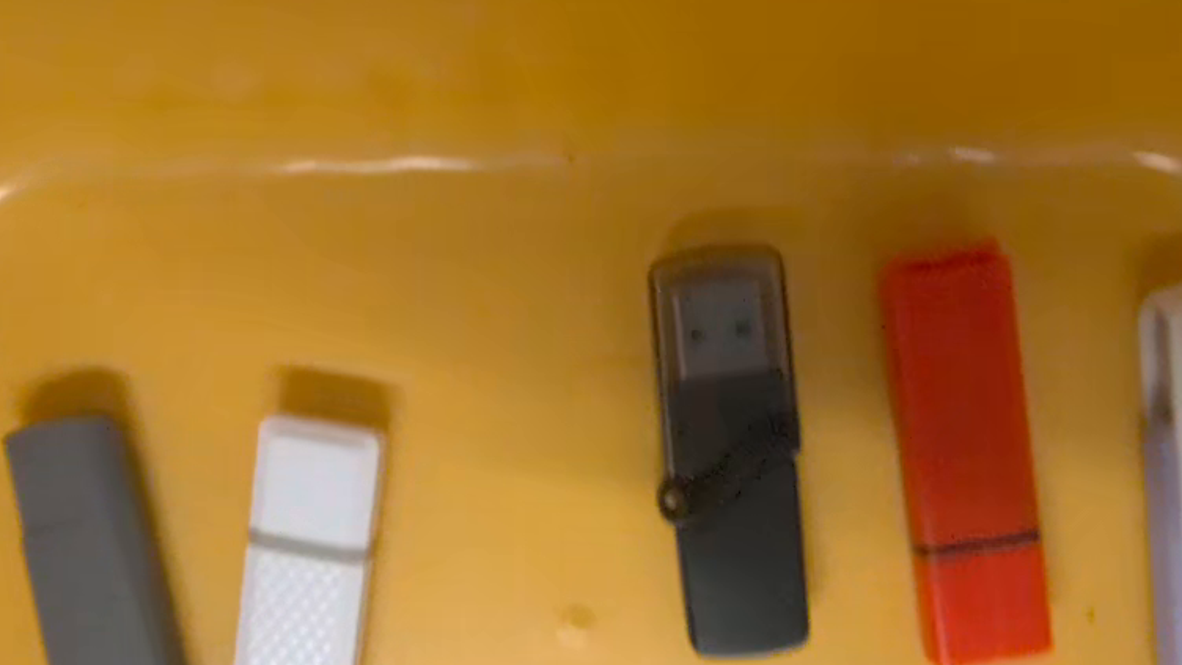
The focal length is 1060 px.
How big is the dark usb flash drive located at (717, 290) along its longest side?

About 55 mm.

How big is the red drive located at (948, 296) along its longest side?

About 55 mm.

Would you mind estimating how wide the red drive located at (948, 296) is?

18 mm wide.

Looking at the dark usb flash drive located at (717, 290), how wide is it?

That'd be about 19 mm.

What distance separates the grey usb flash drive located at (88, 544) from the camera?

161 mm or so.

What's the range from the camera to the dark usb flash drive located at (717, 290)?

Estimated at 148 mm.

